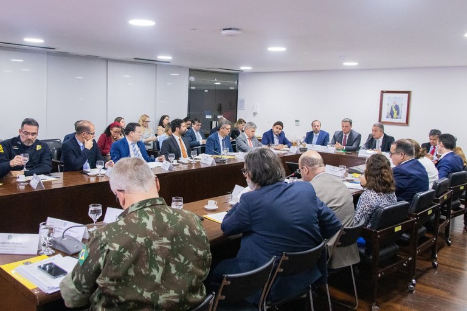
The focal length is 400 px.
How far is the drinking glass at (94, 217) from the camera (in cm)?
244.1
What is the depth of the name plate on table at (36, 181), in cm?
353.1
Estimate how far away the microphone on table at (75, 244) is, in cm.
215.8
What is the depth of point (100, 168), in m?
4.23
